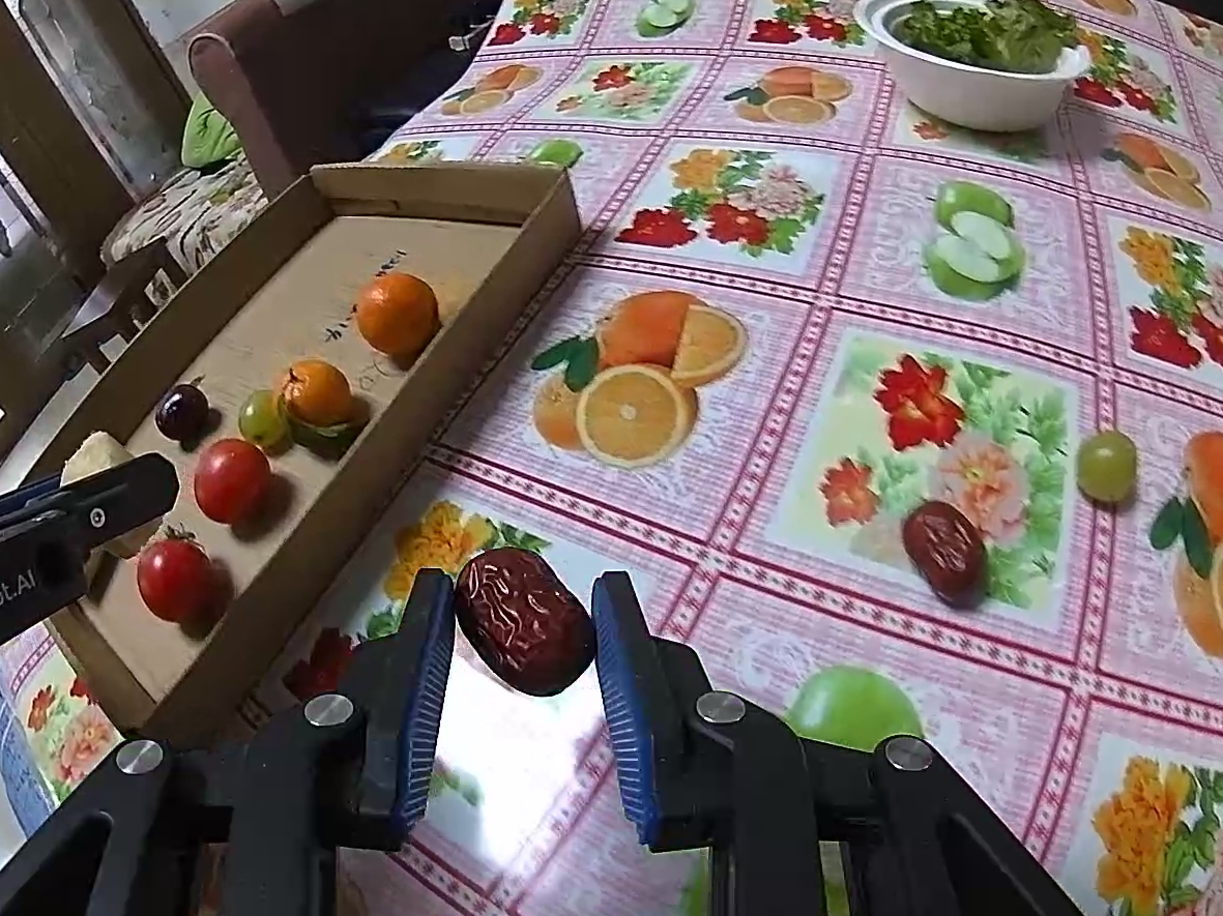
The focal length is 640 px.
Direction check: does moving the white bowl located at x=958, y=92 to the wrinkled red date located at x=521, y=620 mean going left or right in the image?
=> Left.
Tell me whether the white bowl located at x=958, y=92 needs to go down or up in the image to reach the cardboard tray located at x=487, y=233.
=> Down.
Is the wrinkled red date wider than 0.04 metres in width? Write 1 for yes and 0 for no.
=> 0
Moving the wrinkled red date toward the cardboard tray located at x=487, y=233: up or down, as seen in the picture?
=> Up.
